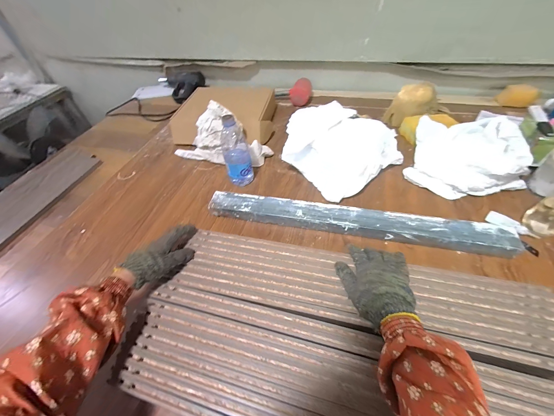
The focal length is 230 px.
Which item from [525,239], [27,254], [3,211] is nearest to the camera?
[525,239]

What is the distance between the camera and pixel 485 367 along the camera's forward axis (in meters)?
0.329

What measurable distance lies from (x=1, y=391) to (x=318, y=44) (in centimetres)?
133.9

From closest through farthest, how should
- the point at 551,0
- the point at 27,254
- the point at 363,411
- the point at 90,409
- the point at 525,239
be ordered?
1. the point at 363,411
2. the point at 90,409
3. the point at 525,239
4. the point at 27,254
5. the point at 551,0

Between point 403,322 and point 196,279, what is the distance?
350 millimetres

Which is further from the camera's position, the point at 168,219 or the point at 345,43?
the point at 345,43

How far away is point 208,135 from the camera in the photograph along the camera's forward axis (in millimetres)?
751

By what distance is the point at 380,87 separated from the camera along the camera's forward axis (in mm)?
1089

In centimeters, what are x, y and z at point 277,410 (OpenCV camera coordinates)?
(0.0, 27.0, 31.3)

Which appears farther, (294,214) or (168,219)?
(168,219)

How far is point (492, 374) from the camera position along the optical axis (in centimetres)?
32.3

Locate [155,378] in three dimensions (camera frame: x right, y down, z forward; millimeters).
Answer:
(-180, 252, 348)

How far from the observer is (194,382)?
13.41 inches

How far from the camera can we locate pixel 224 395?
0.327 metres

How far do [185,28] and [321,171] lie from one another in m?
1.781

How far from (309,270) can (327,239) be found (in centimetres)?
12.2

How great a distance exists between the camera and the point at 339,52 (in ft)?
3.394

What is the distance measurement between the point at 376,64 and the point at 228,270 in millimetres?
1096

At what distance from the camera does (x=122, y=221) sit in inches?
24.64

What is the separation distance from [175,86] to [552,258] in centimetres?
142.7

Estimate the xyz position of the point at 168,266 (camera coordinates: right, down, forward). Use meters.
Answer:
(-0.194, 0.105, 0.421)

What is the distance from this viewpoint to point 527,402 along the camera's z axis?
30.2 centimetres

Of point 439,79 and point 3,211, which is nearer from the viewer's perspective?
point 3,211
